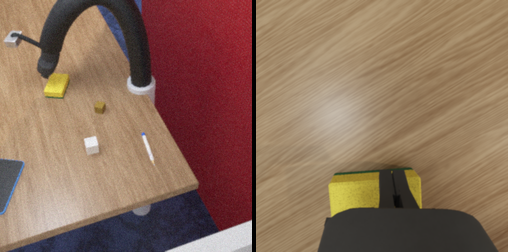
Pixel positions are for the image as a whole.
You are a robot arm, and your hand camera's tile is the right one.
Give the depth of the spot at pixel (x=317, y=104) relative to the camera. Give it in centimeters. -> 16.3 cm
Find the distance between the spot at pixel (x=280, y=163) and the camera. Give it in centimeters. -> 16.4 cm
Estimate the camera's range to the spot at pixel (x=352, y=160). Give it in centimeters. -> 17.3 cm
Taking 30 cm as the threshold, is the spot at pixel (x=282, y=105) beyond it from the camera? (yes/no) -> no
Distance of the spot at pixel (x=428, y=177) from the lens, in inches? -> 7.3 in
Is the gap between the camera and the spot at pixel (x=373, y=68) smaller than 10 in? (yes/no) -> yes
